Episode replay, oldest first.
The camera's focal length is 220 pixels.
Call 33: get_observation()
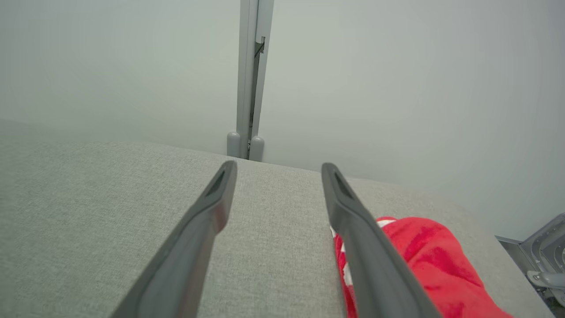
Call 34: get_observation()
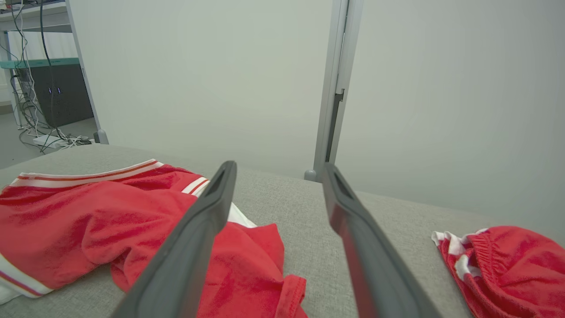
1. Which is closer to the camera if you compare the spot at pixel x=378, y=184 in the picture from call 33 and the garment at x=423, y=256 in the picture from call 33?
The garment at x=423, y=256 in the picture from call 33
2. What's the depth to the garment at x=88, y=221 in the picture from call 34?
0.197m
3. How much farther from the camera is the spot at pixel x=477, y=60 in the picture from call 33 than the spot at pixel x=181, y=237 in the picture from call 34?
0.377m
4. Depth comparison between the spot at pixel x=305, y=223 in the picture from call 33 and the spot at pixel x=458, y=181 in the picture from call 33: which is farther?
The spot at pixel x=458, y=181 in the picture from call 33
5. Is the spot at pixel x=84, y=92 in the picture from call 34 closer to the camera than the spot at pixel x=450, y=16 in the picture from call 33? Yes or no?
No
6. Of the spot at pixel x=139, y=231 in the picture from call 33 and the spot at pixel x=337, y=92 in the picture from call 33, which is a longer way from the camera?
The spot at pixel x=337, y=92 in the picture from call 33
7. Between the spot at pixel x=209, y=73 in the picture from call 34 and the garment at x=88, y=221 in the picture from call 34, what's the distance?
0.591m
